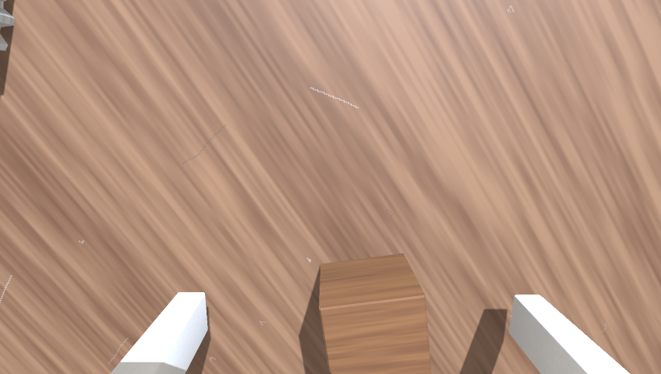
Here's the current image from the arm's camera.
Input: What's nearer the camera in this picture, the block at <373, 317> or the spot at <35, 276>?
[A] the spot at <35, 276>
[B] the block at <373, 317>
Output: B
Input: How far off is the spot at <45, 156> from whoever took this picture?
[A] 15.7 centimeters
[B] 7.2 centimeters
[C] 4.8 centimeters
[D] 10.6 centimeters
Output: D
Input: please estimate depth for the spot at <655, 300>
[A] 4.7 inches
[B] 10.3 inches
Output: A
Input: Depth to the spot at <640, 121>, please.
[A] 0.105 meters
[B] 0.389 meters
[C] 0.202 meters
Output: A
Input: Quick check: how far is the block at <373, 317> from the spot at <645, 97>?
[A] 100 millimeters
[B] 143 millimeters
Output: A
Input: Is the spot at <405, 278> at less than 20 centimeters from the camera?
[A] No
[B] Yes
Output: B
